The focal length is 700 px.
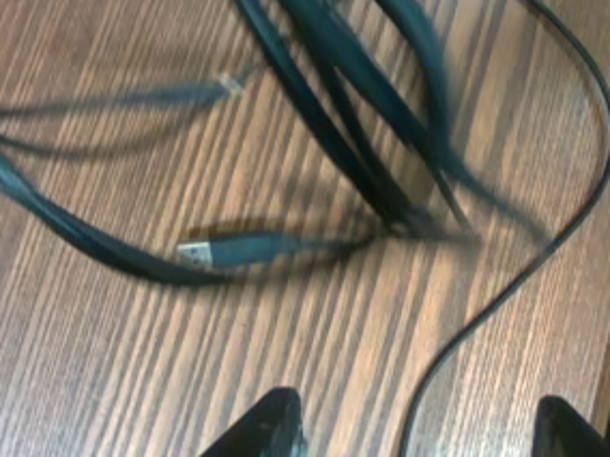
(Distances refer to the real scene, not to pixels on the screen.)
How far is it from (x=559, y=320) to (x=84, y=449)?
211 mm

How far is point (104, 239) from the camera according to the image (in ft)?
0.979

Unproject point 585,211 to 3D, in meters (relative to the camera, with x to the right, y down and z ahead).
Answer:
(0.136, -0.008, 0.322)

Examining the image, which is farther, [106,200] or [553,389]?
[553,389]

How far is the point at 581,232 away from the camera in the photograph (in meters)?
0.322

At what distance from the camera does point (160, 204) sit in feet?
0.986

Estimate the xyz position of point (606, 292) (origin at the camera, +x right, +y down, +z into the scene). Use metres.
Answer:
(0.147, 0.032, 0.324)

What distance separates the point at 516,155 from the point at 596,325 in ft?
0.301

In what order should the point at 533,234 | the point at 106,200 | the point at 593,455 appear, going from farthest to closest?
the point at 533,234 > the point at 106,200 > the point at 593,455

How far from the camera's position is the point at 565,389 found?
323 mm

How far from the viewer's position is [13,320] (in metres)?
0.296

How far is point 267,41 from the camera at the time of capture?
0.996 feet

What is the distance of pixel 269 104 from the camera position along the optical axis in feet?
0.999

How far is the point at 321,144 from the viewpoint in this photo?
0.307 m

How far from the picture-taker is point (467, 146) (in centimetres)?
31.5

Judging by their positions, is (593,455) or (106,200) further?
(106,200)

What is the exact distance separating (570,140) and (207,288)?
0.594 feet

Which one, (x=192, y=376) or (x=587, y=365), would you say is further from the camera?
(x=587, y=365)

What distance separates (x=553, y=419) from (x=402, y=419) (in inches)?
9.44

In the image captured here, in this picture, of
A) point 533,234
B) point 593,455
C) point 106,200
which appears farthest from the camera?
point 533,234

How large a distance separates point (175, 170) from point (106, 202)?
29mm

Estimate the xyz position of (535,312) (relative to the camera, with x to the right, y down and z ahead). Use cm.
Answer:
(10.9, 4.0, 32.0)

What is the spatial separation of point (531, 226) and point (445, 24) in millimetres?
103
